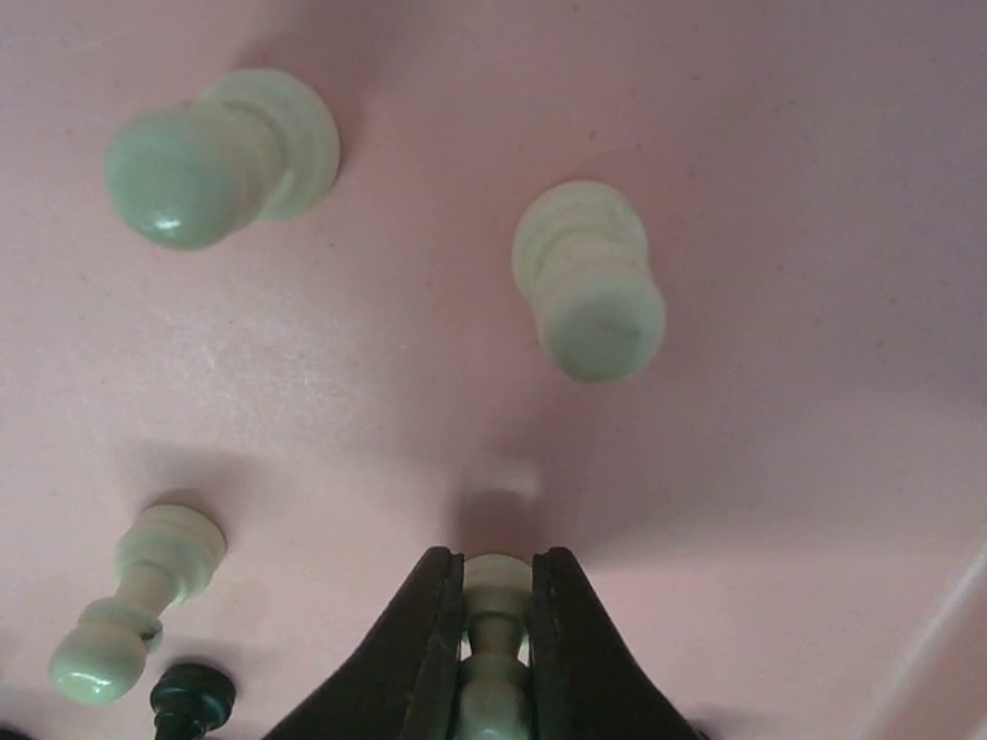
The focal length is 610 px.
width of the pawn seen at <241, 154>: 1.1 centimetres
